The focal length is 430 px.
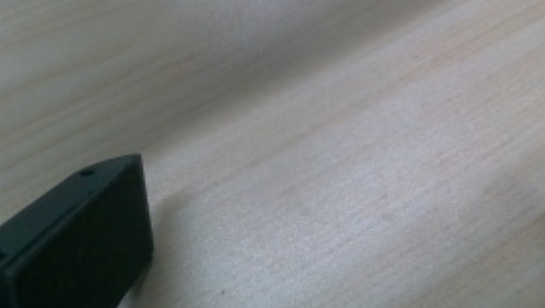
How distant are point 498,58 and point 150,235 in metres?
0.111

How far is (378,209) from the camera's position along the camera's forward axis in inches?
4.23

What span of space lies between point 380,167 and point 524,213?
38 mm

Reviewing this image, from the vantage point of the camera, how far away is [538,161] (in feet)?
0.358

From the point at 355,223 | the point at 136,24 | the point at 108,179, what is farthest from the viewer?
the point at 136,24

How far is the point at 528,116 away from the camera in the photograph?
11.5 centimetres

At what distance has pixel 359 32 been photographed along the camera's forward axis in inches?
5.28

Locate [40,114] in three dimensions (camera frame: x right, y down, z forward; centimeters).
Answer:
(-6.6, -1.1, 13.0)

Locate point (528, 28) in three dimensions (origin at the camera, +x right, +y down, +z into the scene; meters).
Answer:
(0.082, -0.040, 0.129)

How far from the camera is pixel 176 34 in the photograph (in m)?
0.140

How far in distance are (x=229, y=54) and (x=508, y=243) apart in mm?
94

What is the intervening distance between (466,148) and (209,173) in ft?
0.227

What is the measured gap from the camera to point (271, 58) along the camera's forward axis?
132 mm

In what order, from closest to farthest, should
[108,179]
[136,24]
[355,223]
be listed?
1. [108,179]
2. [355,223]
3. [136,24]

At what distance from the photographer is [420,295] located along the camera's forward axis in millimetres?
97

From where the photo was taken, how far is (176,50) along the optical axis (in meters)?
0.137

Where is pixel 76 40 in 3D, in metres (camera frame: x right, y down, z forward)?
(-0.062, -0.036, 0.142)

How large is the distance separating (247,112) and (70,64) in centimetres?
5.8

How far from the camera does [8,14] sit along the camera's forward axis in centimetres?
15.0

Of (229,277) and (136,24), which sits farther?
(136,24)

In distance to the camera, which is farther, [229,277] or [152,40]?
[152,40]

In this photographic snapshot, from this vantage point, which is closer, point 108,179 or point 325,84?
point 108,179

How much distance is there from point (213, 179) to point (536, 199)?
3.28 inches
